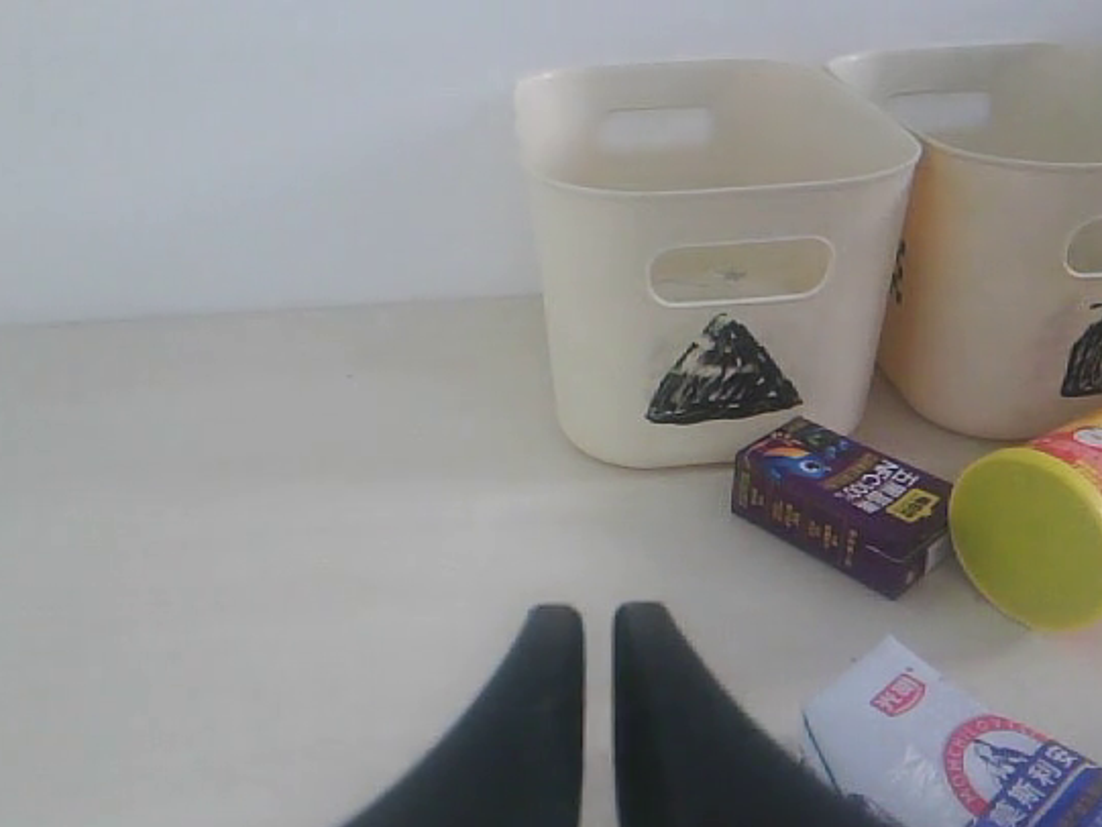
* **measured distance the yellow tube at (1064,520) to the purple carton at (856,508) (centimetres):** 7.9
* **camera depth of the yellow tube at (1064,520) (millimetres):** 343
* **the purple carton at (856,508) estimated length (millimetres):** 94
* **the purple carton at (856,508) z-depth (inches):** 15.7
